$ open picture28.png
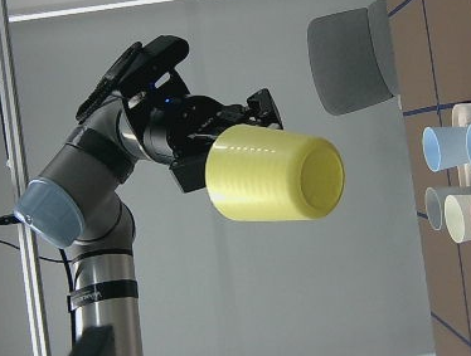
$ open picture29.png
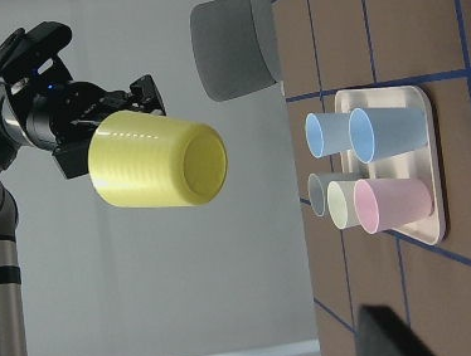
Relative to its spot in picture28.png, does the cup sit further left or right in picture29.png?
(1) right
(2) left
2
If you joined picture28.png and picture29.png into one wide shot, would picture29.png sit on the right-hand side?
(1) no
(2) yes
2
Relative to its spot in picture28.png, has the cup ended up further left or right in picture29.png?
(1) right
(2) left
2
